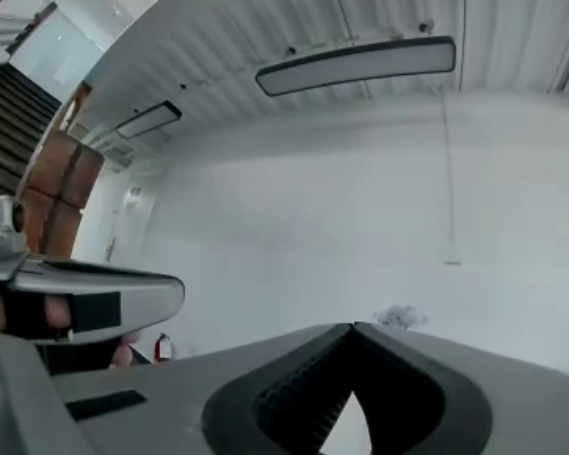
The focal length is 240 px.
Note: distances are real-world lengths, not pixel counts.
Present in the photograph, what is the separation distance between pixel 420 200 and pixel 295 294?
3.219ft

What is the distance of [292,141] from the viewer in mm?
1944

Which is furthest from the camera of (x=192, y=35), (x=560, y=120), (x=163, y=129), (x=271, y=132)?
(x=163, y=129)

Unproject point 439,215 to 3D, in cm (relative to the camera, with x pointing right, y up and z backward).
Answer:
(87.8, 5.6, -114.9)

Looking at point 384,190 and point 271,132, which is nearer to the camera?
point 384,190

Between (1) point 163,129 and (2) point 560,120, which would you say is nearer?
(2) point 560,120

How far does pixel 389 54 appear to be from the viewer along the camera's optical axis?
922 millimetres

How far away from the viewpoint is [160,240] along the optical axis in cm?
248.7

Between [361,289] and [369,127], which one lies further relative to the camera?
[369,127]

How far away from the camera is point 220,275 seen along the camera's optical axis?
1.891m

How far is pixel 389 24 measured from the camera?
40.66 inches

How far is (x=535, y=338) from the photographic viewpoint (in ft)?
2.279

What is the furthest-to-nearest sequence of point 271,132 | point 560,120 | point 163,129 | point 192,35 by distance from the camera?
point 163,129 > point 271,132 > point 192,35 > point 560,120

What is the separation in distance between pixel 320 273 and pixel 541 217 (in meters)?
1.374

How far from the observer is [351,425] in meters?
1.069

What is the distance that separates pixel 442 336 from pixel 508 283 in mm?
453

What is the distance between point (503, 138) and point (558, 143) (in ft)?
1.315

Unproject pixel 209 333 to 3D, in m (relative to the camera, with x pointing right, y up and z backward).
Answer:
(-0.594, -0.797, -1.787)

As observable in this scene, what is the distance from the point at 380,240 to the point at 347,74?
39.25 inches

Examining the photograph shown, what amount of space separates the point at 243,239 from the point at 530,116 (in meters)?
2.313

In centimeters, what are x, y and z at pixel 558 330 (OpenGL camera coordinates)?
(130.2, -58.1, -62.5)

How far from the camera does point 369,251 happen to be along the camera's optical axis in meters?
1.324

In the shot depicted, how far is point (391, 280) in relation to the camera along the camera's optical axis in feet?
3.963
